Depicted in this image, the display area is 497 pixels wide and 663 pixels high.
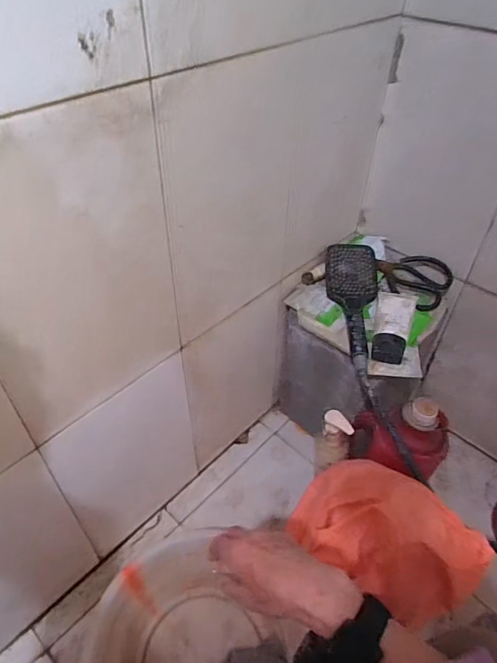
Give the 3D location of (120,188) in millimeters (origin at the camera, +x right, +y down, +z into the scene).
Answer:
(-137, -154, 491)

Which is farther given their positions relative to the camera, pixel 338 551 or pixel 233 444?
pixel 233 444

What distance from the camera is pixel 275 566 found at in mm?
432

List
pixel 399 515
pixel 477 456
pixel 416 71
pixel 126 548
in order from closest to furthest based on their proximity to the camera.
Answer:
pixel 399 515
pixel 416 71
pixel 126 548
pixel 477 456

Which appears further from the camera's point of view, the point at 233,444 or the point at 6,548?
the point at 233,444

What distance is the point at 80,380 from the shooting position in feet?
1.98

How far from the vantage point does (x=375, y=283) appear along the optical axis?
0.85 m

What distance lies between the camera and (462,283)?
84.0cm

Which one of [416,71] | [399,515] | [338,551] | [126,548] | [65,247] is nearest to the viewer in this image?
[65,247]

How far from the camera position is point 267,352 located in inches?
37.61

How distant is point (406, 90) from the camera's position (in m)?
0.77

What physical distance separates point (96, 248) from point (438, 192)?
0.62 meters

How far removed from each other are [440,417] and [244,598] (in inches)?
16.32

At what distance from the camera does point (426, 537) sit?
1.806 feet

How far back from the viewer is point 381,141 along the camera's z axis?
0.84 m

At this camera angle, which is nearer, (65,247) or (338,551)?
(65,247)

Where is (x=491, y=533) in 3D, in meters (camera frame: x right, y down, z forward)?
(0.494, 0.410, 0.946)

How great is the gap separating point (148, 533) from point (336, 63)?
2.840 feet

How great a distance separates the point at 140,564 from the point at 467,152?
2.892 feet

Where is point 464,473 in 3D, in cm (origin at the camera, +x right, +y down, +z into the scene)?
(48.0, 31.4, 102.9)

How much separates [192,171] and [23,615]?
0.75 meters

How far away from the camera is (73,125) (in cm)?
42.2

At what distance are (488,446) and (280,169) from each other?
2.568 ft
